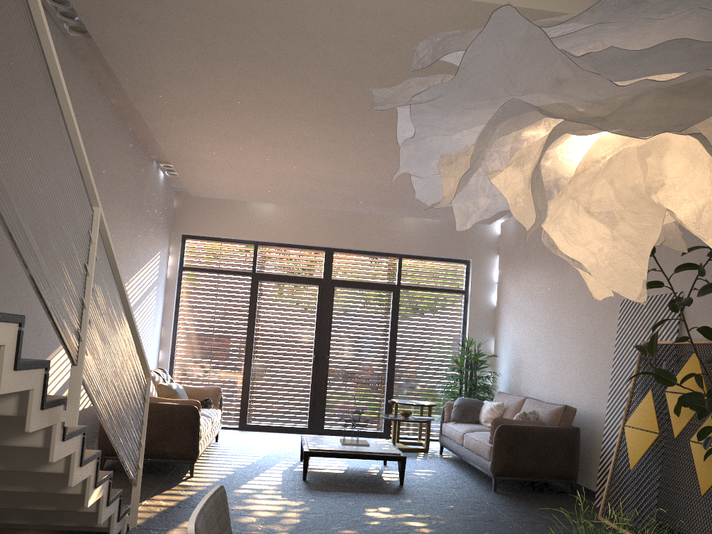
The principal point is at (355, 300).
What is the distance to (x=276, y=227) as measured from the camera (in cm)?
952

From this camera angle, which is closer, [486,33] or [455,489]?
[486,33]

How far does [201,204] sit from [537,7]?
6715mm

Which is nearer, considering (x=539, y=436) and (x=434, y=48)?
(x=434, y=48)

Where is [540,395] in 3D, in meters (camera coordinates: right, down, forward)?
(2.36, 1.22, 7.87)

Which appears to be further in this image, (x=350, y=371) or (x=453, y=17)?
(x=350, y=371)

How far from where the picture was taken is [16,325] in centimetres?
220

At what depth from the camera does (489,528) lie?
486cm

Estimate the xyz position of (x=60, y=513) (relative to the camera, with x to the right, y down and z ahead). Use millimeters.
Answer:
(-1829, 1314, 3806)

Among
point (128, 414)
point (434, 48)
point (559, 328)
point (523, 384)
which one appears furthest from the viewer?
point (523, 384)

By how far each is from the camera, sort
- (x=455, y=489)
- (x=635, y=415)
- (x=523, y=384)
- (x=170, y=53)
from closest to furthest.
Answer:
(x=170, y=53)
(x=635, y=415)
(x=455, y=489)
(x=523, y=384)

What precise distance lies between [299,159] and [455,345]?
4.37 m

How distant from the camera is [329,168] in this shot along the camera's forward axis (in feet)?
23.6

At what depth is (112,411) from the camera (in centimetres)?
336

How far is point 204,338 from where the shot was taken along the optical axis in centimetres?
945

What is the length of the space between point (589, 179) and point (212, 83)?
4.53 metres

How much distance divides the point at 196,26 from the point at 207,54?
1.33 ft

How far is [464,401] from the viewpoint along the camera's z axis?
8.14 meters

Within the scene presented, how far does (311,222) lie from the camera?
9.59m

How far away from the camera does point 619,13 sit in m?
0.89

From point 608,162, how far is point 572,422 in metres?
5.91

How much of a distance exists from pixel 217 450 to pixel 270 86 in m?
4.44

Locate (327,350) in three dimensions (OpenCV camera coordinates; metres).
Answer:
(-0.45, 0.77, 9.58)
